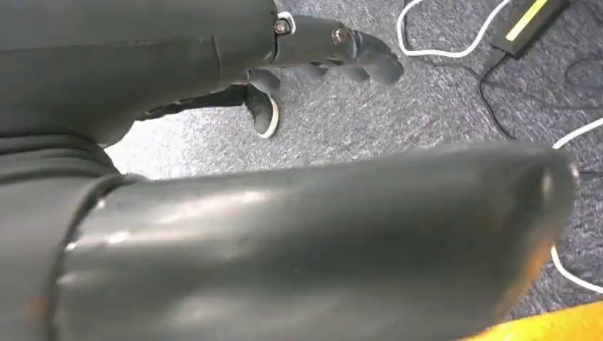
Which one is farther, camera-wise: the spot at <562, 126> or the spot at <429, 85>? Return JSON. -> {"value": "spot at <429, 85>"}
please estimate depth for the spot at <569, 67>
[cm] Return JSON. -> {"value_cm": 40.8}
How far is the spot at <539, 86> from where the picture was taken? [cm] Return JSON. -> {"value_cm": 42.2}
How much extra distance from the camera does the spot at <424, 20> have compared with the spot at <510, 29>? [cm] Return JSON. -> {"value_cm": 10.0}
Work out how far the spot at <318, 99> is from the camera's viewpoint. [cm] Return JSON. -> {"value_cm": 66.0}
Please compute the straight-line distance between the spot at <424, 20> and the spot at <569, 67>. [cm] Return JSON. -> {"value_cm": 25.1}
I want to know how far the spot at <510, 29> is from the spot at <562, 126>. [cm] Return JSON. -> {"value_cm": 17.7}
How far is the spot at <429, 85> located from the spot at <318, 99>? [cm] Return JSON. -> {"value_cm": 23.4}
